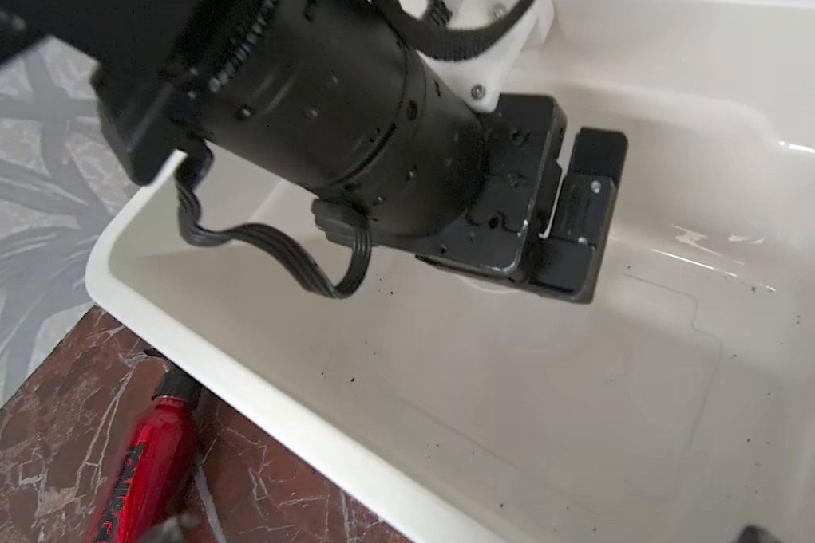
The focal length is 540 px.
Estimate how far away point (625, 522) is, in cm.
28.4
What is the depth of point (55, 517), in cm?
40.3
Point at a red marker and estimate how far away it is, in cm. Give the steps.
Location: (135, 488)
Edge pixels: (112, 483), (172, 507)
Size in the image = √((172 − 112)² + (507 − 483)²) = 65 px
Actual size ≈ 4.0 cm
Depth = focal length × actual size ÷ size in the image = 540 × 4.0 ÷ 65 = 33.2 cm
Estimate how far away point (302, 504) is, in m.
0.35
